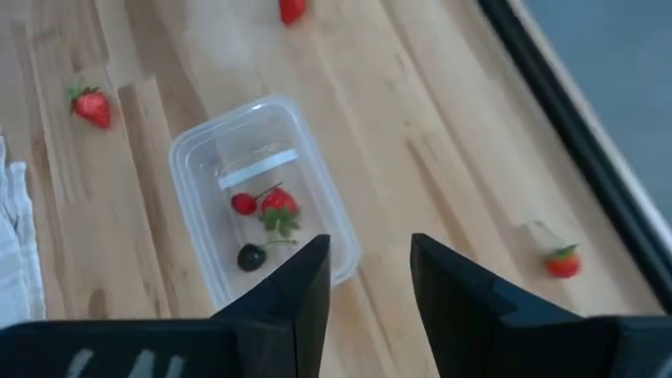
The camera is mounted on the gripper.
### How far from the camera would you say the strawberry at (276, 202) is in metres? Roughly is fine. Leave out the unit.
0.30

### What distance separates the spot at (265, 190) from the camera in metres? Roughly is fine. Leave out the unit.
0.34

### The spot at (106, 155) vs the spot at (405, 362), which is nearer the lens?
spot at (405, 362)

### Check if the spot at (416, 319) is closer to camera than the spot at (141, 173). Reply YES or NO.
YES

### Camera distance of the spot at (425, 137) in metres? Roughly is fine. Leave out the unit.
0.35

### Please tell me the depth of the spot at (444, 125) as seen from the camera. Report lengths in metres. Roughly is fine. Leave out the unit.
0.35

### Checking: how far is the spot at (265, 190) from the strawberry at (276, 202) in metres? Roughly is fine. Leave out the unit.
0.04

